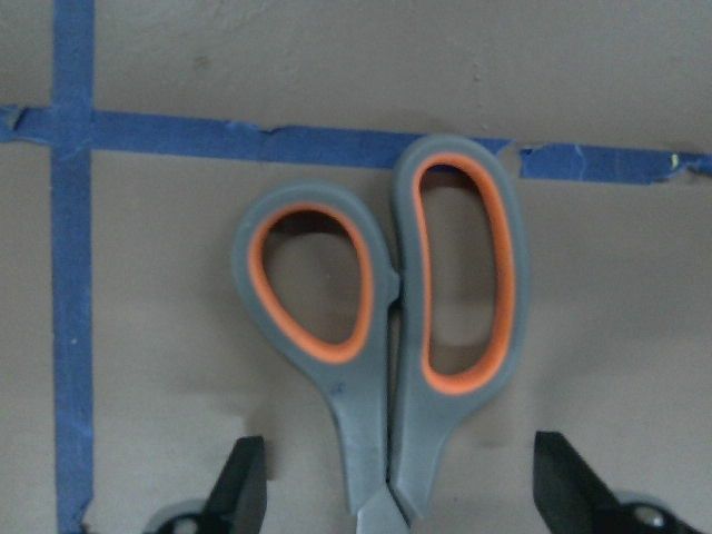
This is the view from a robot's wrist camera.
side offset the handle at column 434, row 401 = 1 centimetre right
Aim at the handle at column 434, row 401 image vertical direction = up
